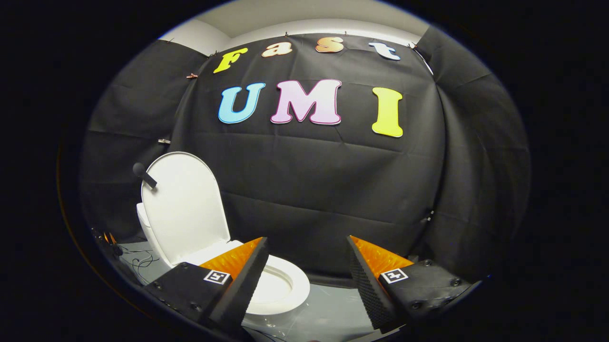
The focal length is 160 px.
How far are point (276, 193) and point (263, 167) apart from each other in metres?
0.157

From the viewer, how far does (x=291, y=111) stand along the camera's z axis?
0.718 meters

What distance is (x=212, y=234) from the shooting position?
20.93 inches

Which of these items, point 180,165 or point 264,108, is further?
point 264,108

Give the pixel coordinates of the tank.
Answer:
(141, 213)

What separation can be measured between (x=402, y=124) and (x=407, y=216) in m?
0.513

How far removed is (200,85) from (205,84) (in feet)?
0.289

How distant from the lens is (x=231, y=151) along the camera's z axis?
79.1cm

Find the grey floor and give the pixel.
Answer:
[328,313]

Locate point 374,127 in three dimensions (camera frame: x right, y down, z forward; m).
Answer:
(0.311, -0.269, 0.646)

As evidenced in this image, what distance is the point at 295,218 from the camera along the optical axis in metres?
0.723

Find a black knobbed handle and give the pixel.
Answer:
(144,175)

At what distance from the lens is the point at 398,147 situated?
24.61 inches

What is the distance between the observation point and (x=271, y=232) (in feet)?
2.461

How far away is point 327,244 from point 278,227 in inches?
10.34

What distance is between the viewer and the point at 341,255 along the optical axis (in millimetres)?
683

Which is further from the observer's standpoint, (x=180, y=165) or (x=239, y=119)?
(x=239, y=119)

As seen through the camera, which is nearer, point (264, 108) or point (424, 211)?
point (424, 211)

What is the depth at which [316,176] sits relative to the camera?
2.293ft

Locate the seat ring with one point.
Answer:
(285,289)

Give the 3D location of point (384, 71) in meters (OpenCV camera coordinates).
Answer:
(0.448, -0.709, 0.615)
